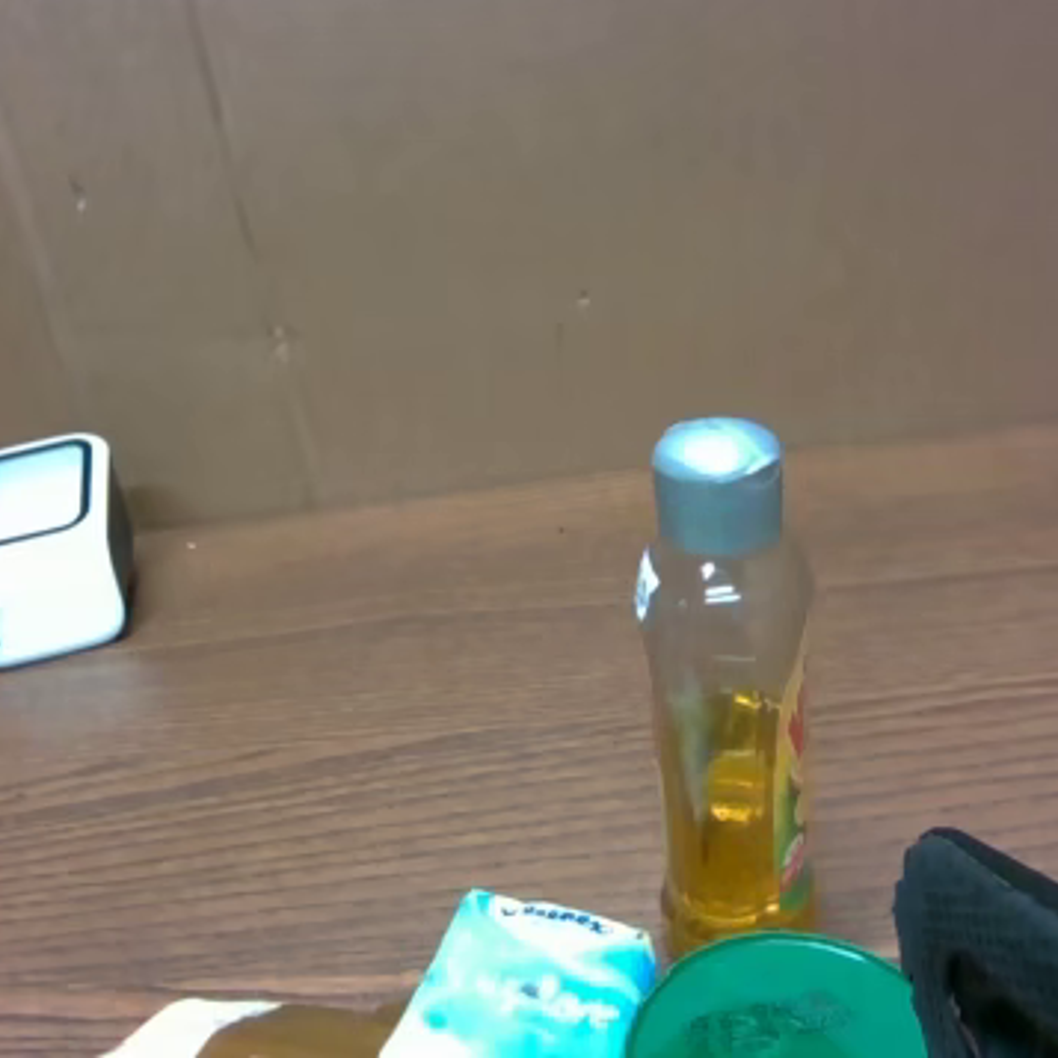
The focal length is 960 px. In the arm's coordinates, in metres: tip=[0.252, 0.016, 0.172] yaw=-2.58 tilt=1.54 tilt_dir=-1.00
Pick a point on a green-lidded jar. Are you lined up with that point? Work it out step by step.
Green-lidded jar: at (780, 994)
Spot straight below the gripper: below the picture
Offset right in the picture ≈ 0.049 m
Offset up in the picture ≈ 0.060 m
Picture right, in the arm's axes = (cos(yaw), sin(yaw)) = (cos(-2.58), sin(-2.58)) = (-0.846, -0.533)
Picture up, in the arm's axes = (-sin(yaw), cos(yaw)) = (0.533, -0.846)
Move = offset right × picture right + offset up × picture up = 0.049 × (-0.846, -0.533) + 0.060 × (0.533, -0.846) = (-0.009, -0.077) m
New position = tip + move = (0.252, 0.016) + (-0.009, -0.077) = (0.243, -0.061) m
Length of the move = √((-0.009)² + (-0.077)²) = 0.078 m
Lined up (within 0.02 m)? 0.078 ≥ 0.02, so no
